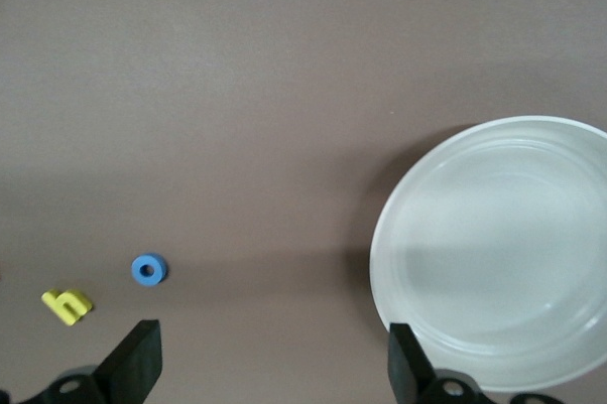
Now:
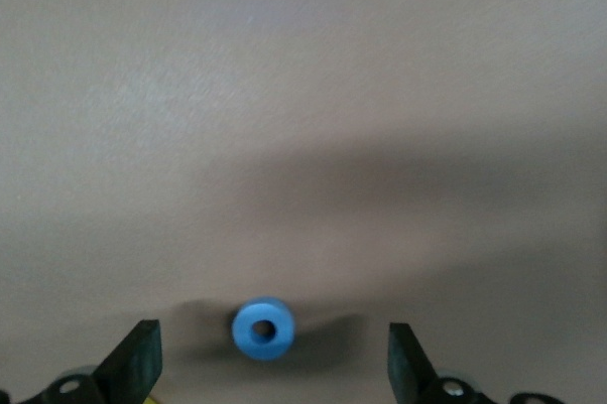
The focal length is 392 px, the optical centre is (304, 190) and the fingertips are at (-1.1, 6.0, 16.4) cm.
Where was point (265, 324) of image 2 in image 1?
[149, 267]
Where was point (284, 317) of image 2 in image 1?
[157, 265]
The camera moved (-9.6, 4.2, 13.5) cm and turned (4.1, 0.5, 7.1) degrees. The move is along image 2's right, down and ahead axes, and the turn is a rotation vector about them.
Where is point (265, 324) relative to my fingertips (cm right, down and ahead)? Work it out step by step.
Match in image 1: (149, 267)
Lens distortion: small
With the camera's turn undone = (149, 267) rotated by (-4.1, -0.5, -7.1) degrees = (155, 316)
Parallax in x = 155 - 265 = -110 px
Pixels from centre = 155 - 304 = -149 px
Depth = (focal length × move right - pixels from centre × move ahead) / parallax = (392 × (-9.6) - (-149) × 13.5) / (-110) = (-3763.2 - (-2011.5)) / (-110) = -1751.7 / (-110) = 15.9 cm
Right of the camera = (x - centre x) × depth / focal length = (265 - 304) × 15.9 / 392 = -1.6 cm
Down from the camera = (y - centre y) × depth / focal length = (324 - 190) × 15.9 / 392 = 5.4 cm
Offset = (right, down, depth) - fingertips = (-1.6, 5.4, 15.9) - (-1.1, 6.0, 16.4) = (-0.5, -0.6, -0.5) cm
Between the fingers? yes
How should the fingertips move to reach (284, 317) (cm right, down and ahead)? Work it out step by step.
Match in image 1: (157, 265)
Lens distortion: small
With the camera's turn undone = (157, 265) rotated by (-4.1, -0.5, -7.1) degrees = (163, 313)
Parallax in x = 163 - 284 = -121 px
Pixels from centre = 163 - 304 = -141 px
Depth = (focal length × move right - pixels from centre × move ahead) / parallax = (392 × (-9.6) - (-141) × 13.5) / (-121) = (-3763.2 - (-1903.5)) / (-121) = -1859.7 / (-121) = 15.4 cm
Right of the camera = (x - centre x) × depth / focal length = (284 - 304) × 15.4 / 392 = -0.8 cm
Down from the camera = (y - centre y) × depth / focal length = (317 - 190) × 15.4 / 392 = 5.0 cm
Offset = (right, down, depth) - fingertips = (-0.8, 5.0, 15.4) - (-1.1, 6.0, 16.4) = (0.3, -1.0, -1.0) cm
Between the fingers? maybe
